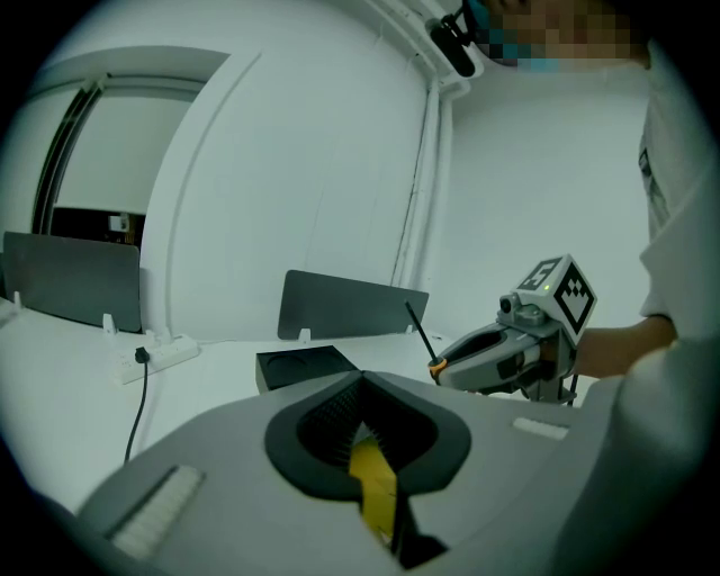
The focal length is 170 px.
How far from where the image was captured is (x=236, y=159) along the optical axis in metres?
0.402

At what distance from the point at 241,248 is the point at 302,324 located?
32.7 cm

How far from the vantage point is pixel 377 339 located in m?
0.761

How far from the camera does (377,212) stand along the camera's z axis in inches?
30.75

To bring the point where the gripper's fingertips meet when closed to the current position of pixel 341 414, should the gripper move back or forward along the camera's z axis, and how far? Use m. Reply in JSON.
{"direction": "back", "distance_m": 0.036}

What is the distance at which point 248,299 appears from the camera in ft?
1.714

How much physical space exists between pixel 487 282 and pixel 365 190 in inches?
33.52

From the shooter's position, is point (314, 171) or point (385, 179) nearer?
point (314, 171)

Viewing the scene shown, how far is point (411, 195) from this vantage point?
35.07 inches

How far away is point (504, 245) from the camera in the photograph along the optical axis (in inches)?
31.81

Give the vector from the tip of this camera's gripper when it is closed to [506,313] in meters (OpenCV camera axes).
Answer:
(0.166, -0.022, 0.055)

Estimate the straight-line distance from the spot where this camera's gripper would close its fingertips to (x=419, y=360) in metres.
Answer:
0.612

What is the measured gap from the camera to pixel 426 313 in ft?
3.557

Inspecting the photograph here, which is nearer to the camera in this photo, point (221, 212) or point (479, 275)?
point (221, 212)

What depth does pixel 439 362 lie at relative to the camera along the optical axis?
15.7cm

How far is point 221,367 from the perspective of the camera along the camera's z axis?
324 millimetres

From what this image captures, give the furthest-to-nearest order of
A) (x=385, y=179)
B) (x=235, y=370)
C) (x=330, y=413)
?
(x=385, y=179) → (x=235, y=370) → (x=330, y=413)

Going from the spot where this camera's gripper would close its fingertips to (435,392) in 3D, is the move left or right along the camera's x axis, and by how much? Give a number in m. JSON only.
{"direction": "right", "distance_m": 0.027}

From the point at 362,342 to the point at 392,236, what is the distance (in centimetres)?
55.0

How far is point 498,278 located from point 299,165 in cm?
113.8

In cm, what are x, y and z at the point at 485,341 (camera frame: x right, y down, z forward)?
(15.1, 6.6, 17.3)

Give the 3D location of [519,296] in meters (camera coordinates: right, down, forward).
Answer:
(0.184, 0.011, 0.155)

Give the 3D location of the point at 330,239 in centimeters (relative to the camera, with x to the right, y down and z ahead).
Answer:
(-12.4, -19.5, 66.9)

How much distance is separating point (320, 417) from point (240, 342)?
1.809 ft

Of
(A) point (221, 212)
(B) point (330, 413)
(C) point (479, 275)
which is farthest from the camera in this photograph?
(C) point (479, 275)

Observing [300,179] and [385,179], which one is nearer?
[300,179]

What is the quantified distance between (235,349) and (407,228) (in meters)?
0.930
